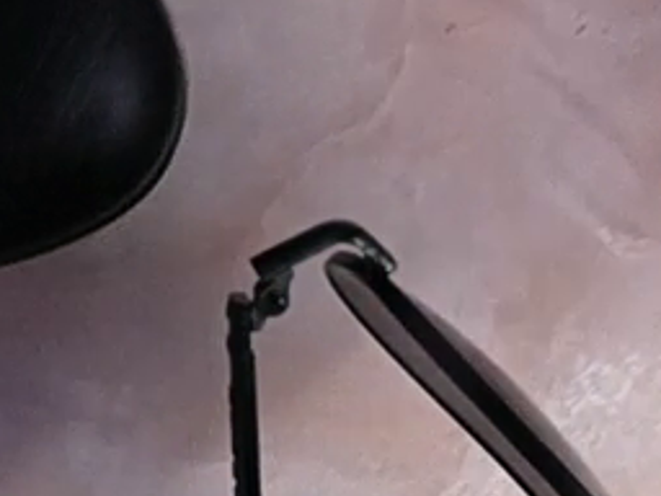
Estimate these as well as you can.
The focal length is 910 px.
The point at [556, 236] appears at a camera distance of 171 millimetres.
The camera sees the point at [437, 422] at a depth of 166 millimetres.
Measured from the camera, the point at [107, 52] is 123 millimetres away.
Judging by eye, the point at [357, 233] is 162 millimetres from the camera.
The estimated depth of the point at [608, 3] from the camera is 174 millimetres.
The distance between the camera and the point at [125, 241] comes out to 154 millimetres.
Measured from the camera, the point at [404, 120] is 164 millimetres away.
